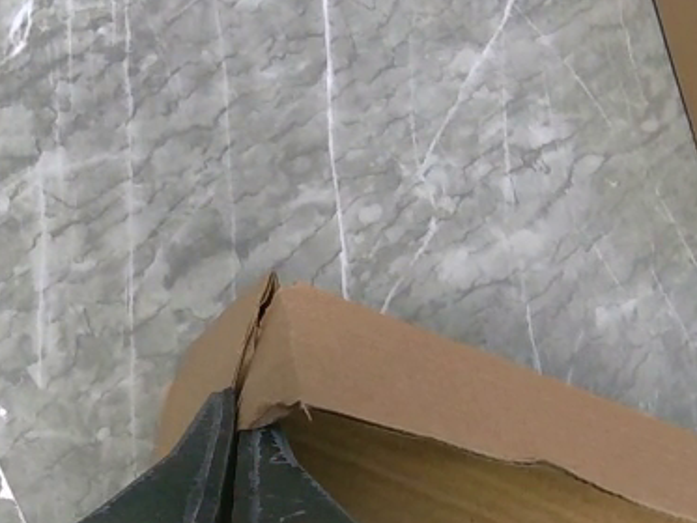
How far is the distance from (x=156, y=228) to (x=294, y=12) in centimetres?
10.1

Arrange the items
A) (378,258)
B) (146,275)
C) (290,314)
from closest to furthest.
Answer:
1. (290,314)
2. (146,275)
3. (378,258)

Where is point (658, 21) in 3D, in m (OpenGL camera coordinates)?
(0.138, 0.107, -0.352)

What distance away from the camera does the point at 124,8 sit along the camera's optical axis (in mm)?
257

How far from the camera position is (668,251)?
0.326m

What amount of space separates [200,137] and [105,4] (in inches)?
2.22

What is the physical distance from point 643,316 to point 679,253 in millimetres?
35

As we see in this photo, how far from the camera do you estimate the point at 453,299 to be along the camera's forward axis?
11.07 inches

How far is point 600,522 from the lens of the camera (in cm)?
18.3

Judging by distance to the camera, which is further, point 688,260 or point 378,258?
point 688,260

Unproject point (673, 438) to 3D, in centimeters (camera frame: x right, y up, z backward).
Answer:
(8.4, -4.6, -19.5)

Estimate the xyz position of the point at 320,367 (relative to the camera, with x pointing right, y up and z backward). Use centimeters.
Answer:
(-0.5, -2.0, -13.4)

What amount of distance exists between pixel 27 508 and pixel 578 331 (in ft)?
0.704

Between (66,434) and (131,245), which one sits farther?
(131,245)

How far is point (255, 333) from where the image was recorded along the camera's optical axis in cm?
15.0

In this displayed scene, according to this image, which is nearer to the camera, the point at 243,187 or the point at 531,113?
the point at 243,187

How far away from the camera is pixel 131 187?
0.801 ft

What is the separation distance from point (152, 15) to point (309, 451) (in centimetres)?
17.3

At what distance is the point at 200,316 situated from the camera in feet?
0.798

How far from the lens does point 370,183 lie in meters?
0.279

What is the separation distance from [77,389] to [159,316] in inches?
1.40

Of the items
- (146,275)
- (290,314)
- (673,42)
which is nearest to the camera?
(290,314)

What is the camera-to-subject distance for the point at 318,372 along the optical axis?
132 millimetres
